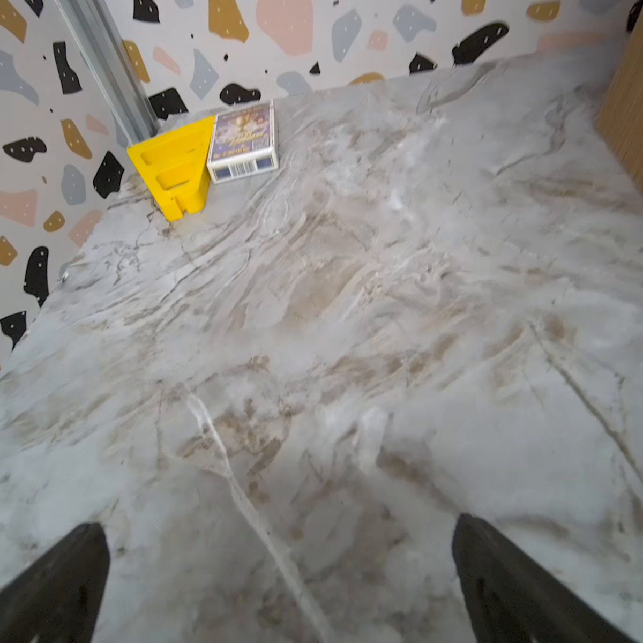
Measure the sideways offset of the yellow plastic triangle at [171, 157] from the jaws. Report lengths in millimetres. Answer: 102 to the left
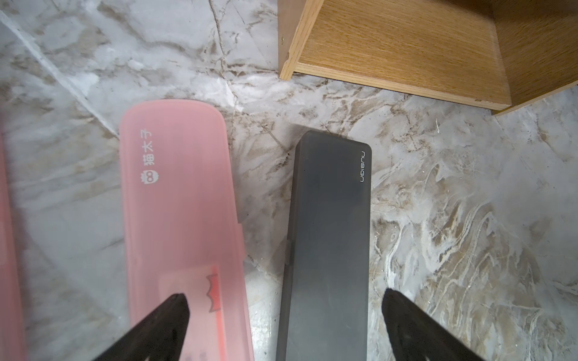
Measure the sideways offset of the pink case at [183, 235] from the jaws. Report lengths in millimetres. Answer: 71 to the left
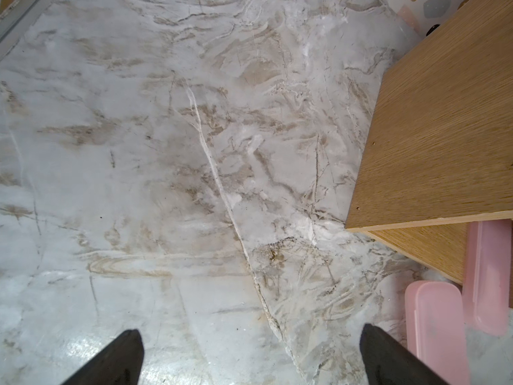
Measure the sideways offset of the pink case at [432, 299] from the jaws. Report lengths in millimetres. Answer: 220 to the right
